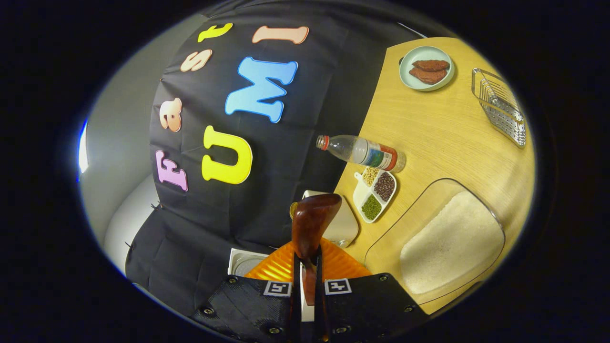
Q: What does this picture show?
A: A fisheye view from a gripper shows a table with a plate of brown food, a bottle, a divided dish, a metal grater-like object and a board, beside a dark cloth with colourful letters on it.
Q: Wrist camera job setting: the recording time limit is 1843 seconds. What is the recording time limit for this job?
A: The recording time limit is 1843 seconds.
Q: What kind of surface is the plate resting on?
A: It is resting on a light wooden table.
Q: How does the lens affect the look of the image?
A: It gives a round, curved fisheye view with black around the edges.
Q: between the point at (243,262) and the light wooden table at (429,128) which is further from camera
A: the point at (243,262)
